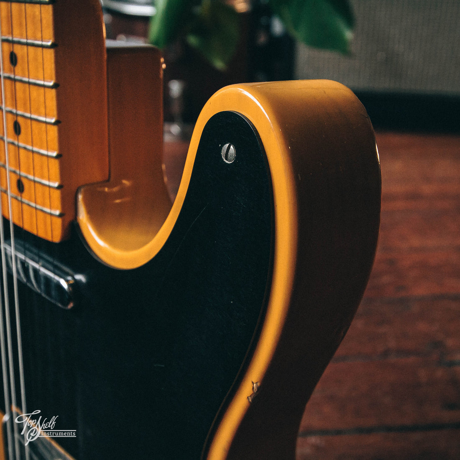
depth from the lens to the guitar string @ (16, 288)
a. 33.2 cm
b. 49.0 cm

a

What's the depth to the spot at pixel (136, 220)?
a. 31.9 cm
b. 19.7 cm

a

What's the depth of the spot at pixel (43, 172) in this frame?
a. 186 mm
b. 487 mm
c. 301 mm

c

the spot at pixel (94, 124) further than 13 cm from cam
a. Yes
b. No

a

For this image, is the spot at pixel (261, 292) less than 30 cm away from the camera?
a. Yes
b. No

a

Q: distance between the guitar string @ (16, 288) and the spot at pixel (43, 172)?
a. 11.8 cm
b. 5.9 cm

b

